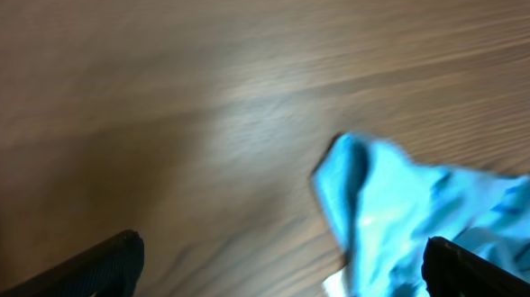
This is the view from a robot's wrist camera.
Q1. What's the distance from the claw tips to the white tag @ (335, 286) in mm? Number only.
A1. 156

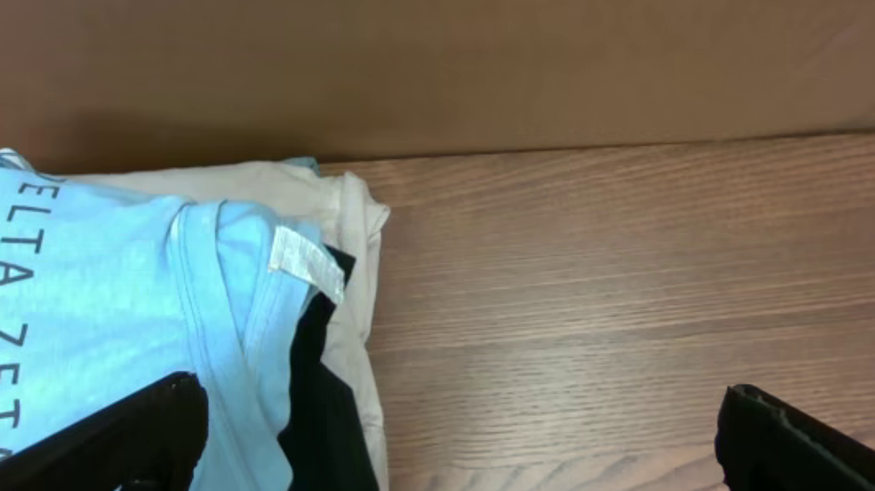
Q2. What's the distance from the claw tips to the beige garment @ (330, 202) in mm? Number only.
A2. 308

